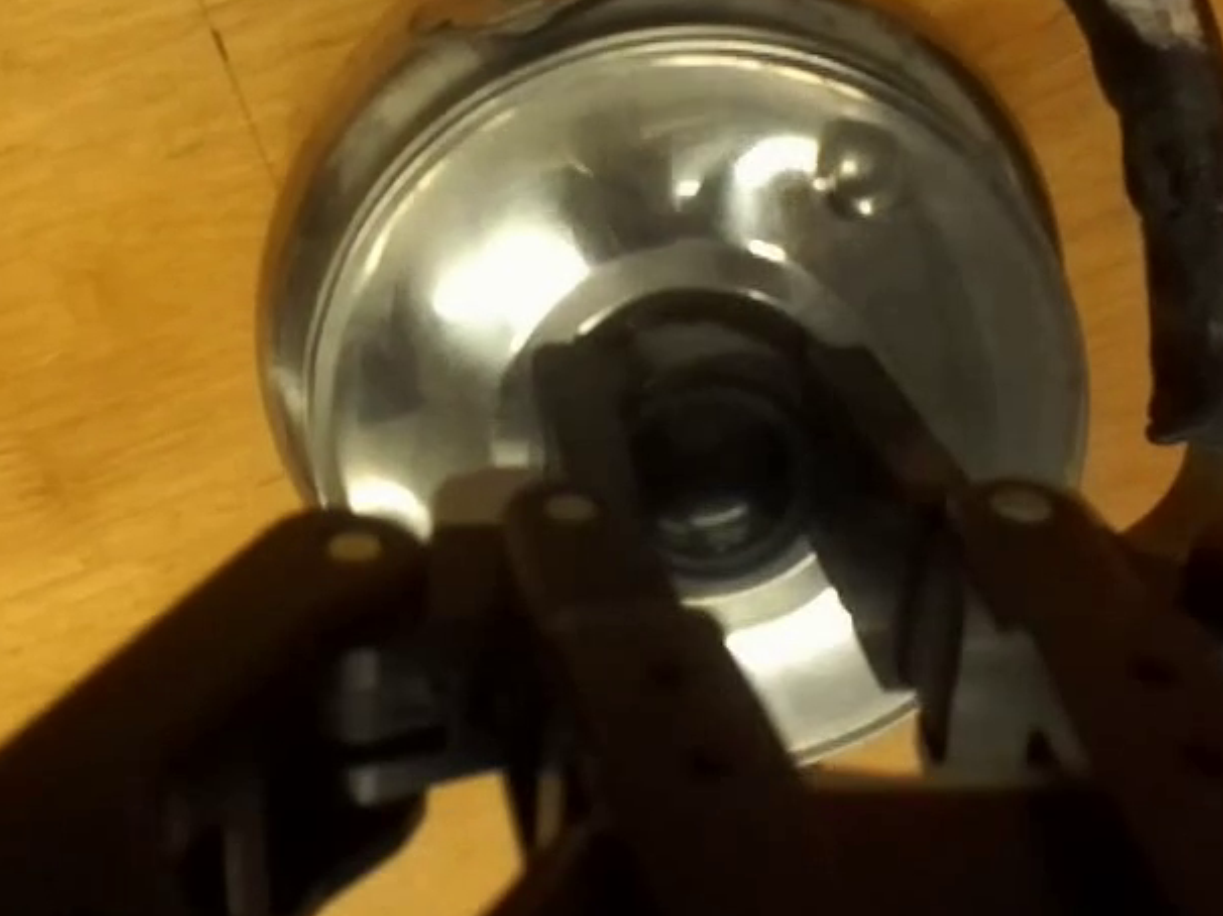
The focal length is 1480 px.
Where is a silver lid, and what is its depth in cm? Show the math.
Pixel: (729, 138)
Edge pixels: (269, 269), (1041, 209)
Span in pixels = √((1041 - 269)² + (269 - 209)²) = 774 px
True span ≈ 9.7 cm
Depth = focal length × true span / span in pixels = 1480 × 9.7 / 774 = 18.5 cm
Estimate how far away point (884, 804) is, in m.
0.093
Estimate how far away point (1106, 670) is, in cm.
9.7
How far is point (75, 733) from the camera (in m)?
0.098
